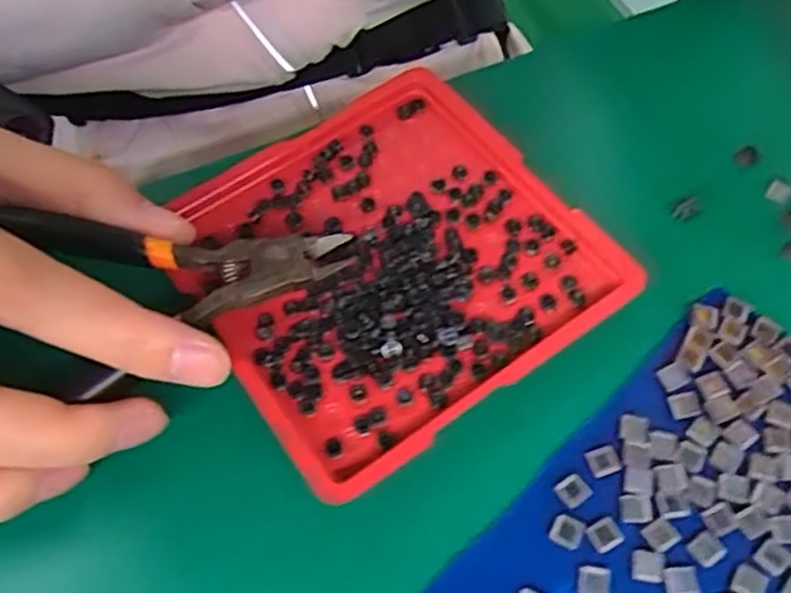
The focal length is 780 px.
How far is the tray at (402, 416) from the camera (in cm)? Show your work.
Edge pixels: (276, 437), (592, 219)
Actual size: about 10.5 cm
Size in the image = sqrt((592 - 276)^2 + (437 - 219)^2) = 384 px
Distance from the camera = focal length * actual size / size in the image = 780 * 10.5 / 384 = 21.3 cm
